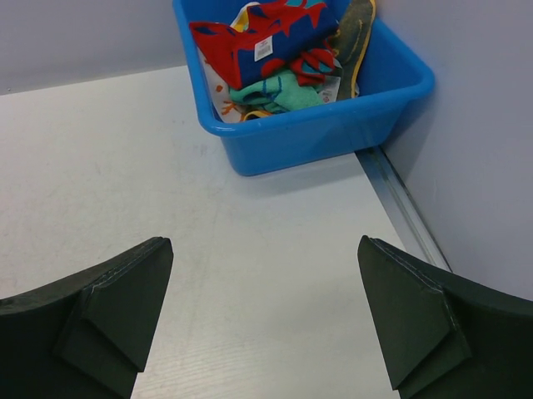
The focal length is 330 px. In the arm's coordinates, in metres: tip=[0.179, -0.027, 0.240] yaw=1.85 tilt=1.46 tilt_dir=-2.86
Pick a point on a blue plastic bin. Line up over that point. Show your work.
Blue plastic bin: pixel (296, 137)
Spot straight below the gripper: (266, 342)
Gap right in the picture: about 0.040 m
Gap up in the picture: about 0.238 m
Picture right, in the arm's axes = (cos(yaw), sin(yaw)) = (cos(1.85), sin(1.85)) = (-0.276, 0.961)
Picture up, in the arm's axes = (-sin(yaw), cos(yaw)) = (-0.961, -0.276)
Move = gap right * picture right + gap up * picture up = 0.040 * (-0.276, 0.961) + 0.238 * (-0.961, -0.276) = (-0.240, -0.027) m
Target = tip + move = (0.179, -0.027) + (-0.240, -0.027) = (-0.061, -0.054) m
Length of the move = sqrt((-0.240)^2 + (-0.027)^2) = 0.242 m
Lined up before moving (within 0.02 m)? 0.242 >= 0.02, so no
